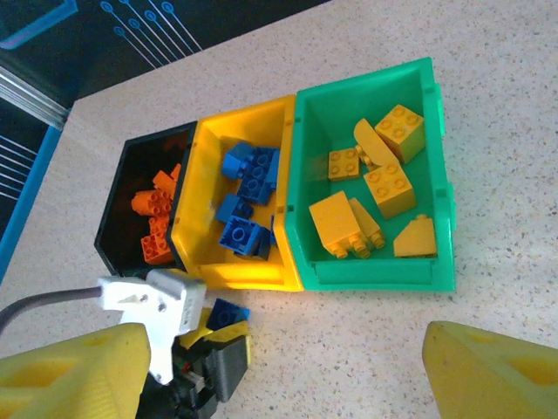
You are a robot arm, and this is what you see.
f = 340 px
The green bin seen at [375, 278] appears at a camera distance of 26.8cm.
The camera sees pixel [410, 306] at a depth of 28.3cm.
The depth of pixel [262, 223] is 37.7cm.
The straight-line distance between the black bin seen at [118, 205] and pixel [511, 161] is 41.1cm.
